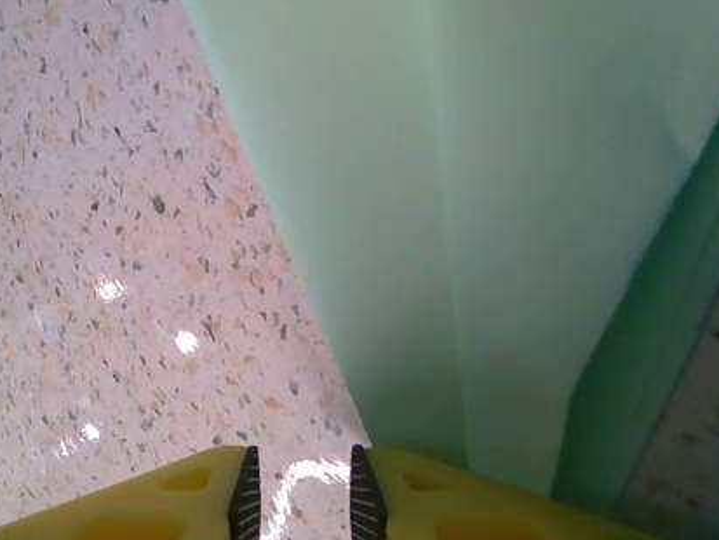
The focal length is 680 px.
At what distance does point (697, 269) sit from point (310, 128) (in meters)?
0.05

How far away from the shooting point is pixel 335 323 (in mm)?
100

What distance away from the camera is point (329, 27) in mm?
86

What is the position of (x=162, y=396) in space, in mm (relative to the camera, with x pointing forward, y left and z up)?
(136, 40, -25)

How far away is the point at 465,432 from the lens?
9.0cm

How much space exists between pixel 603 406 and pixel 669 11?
0.135ft

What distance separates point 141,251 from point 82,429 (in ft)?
0.20

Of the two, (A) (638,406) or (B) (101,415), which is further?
(B) (101,415)

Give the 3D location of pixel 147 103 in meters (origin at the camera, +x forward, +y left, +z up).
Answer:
(0.117, 0.038, 0.029)

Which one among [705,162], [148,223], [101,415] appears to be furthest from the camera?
[101,415]

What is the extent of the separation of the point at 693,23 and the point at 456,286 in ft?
0.12

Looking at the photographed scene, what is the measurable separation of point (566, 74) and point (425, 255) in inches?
1.09

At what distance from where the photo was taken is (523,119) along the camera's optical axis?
7.4 centimetres

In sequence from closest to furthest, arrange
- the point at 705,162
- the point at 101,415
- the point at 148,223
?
the point at 705,162, the point at 148,223, the point at 101,415

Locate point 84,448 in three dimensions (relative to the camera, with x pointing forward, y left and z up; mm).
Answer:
(167, 69, -44)

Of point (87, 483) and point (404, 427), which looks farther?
point (87, 483)

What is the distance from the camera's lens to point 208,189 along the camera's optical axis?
11.1cm

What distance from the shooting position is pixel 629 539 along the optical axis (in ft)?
0.22

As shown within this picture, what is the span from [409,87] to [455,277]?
2.4 cm

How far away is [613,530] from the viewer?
0.230 ft

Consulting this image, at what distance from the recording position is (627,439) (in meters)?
0.08

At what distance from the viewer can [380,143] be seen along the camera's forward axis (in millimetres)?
86

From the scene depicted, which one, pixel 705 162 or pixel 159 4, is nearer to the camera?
pixel 705 162
